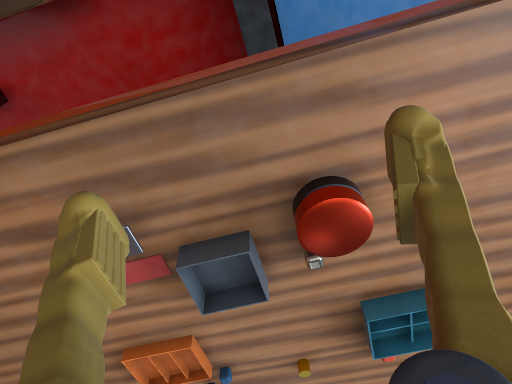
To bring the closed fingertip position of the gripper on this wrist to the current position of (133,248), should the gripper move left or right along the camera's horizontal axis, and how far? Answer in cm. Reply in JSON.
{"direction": "left", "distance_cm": 17.7}

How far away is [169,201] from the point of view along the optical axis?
55.3 centimetres

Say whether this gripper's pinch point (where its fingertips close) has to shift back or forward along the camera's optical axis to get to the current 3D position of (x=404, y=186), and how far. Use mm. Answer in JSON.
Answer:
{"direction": "back", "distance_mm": 43}

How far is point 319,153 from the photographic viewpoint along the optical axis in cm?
51.8

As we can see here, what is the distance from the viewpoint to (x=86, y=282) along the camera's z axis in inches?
4.08

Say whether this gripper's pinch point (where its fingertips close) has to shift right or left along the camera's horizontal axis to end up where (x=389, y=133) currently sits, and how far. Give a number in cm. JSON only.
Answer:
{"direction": "right", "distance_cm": 4.7}

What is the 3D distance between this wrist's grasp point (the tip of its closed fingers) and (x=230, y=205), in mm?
429

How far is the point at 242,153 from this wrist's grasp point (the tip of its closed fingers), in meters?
0.381

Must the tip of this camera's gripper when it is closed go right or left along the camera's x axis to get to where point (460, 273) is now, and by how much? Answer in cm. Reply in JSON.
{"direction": "right", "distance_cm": 4.3}

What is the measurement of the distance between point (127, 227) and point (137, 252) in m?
0.048

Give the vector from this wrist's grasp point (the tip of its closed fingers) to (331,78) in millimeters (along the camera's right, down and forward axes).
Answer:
(99, -139, 323)

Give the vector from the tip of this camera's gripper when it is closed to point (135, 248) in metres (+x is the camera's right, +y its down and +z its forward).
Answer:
(-0.174, 0.087, 0.402)

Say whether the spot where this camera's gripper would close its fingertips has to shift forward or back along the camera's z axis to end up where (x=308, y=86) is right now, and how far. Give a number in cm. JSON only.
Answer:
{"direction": "forward", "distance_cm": 32.8}

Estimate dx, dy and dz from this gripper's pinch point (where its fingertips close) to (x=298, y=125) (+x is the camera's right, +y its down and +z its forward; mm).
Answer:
(61, -86, 357)

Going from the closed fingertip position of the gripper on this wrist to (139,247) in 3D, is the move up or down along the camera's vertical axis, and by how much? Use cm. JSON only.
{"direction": "down", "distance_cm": 8.6}

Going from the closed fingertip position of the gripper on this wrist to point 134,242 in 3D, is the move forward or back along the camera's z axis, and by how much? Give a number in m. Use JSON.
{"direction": "forward", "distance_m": 0.395}

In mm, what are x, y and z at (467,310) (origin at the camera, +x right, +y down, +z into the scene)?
(37, 20, 63)

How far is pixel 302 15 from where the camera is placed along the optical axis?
94.7 centimetres
